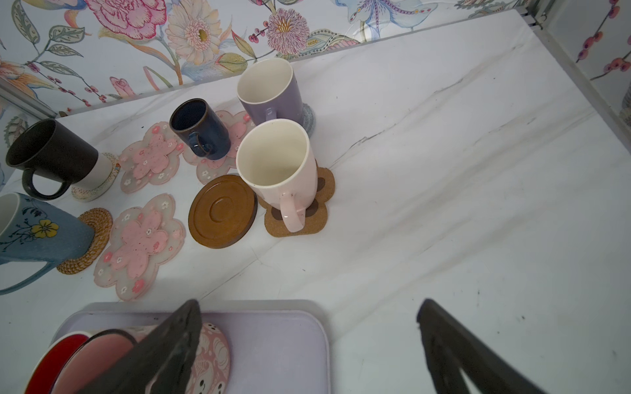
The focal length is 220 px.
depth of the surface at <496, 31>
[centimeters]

37.4 cm.

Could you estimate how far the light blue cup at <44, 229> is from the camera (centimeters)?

30.5 cm.

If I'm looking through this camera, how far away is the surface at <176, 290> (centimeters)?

30.5 cm.

